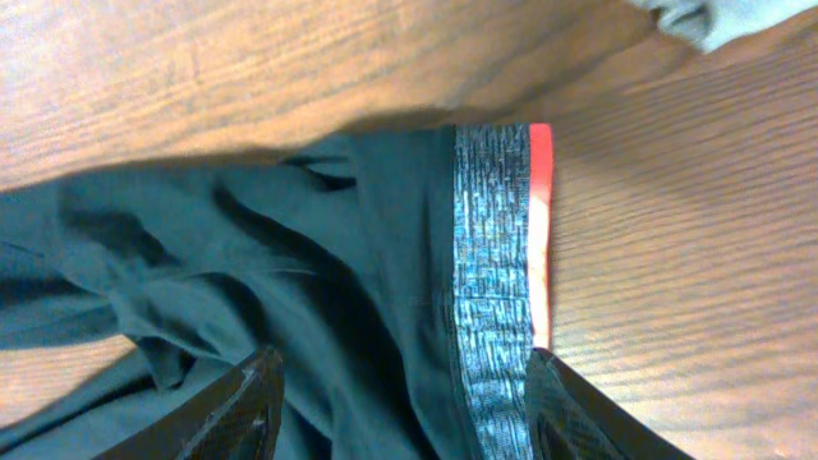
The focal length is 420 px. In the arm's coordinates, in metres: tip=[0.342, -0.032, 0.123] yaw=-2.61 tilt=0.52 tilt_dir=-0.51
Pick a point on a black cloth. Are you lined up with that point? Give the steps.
Black cloth: at (208, 261)
Where the gripper would land: (470, 301)
Offset right in the image ≈ -0.164 m
Offset up in the image ≈ 0.014 m
Image right, in the arm's axes = (cos(yaw), sin(yaw)) = (cos(-2.61), sin(-2.61)) = (-0.862, -0.507)
Image up, in the arm's axes = (-sin(yaw), cos(yaw)) = (0.507, -0.862)
Move = offset right × image right + offset up × image up = -0.164 × (-0.862, -0.507) + 0.014 × (0.507, -0.862) = (0.148, 0.071) m
Target = tip + move = (0.342, -0.032) + (0.148, 0.071) = (0.490, 0.039) m
Distance to move = √(0.148² + 0.071²) = 0.164 m
Lined up (within 0.02 m)? 0.164 ≥ 0.02, so no
